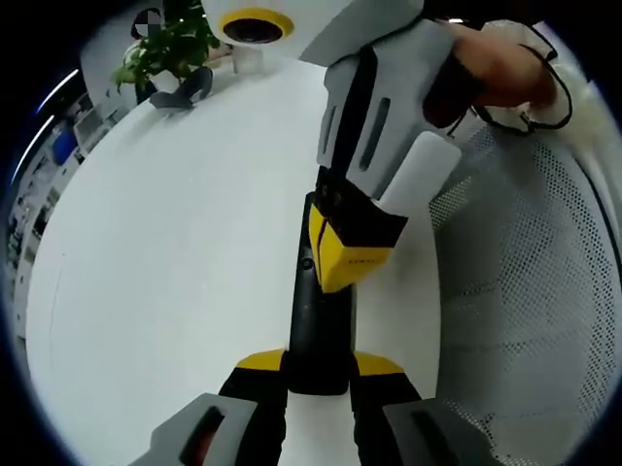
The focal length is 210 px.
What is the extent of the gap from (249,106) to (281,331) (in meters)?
0.362

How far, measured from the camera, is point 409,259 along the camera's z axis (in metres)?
0.157

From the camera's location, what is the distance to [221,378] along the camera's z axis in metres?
0.112

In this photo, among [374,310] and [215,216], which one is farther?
[215,216]

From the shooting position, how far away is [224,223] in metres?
0.169

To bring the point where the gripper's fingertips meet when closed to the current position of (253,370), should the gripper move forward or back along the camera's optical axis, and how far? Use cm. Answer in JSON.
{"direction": "back", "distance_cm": 5.1}

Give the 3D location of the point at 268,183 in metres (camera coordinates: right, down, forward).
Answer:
(-0.052, -0.065, 0.191)

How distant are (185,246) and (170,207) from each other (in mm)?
64

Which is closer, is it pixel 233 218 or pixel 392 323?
pixel 392 323

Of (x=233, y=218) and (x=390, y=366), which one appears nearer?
(x=390, y=366)

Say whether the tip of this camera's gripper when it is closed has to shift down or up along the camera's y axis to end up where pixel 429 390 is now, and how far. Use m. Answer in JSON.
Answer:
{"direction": "down", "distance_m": 0.054}

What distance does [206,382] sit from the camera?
108mm

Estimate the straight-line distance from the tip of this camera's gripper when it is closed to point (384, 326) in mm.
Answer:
48

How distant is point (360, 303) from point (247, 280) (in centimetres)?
8.5

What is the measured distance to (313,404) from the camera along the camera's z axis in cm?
10.8

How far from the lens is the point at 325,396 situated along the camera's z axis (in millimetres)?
111

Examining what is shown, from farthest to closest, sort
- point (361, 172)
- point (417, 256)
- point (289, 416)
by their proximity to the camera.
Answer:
point (417, 256) → point (289, 416) → point (361, 172)

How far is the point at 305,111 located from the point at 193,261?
10.52 inches

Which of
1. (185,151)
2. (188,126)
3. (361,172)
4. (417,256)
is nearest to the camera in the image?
(361,172)

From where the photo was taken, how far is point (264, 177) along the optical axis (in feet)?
0.640

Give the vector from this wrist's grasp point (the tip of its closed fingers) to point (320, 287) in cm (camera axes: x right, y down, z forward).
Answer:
(0.2, -2.6, 0.3)

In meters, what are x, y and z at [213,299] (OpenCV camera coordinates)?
(-0.082, 0.039, 0.138)

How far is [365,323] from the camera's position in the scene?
134mm

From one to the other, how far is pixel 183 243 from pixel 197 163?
118mm

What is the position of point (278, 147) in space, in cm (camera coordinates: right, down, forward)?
(-5.1, -12.1, 22.0)

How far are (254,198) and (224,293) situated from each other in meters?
0.092

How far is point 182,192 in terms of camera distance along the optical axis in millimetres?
188
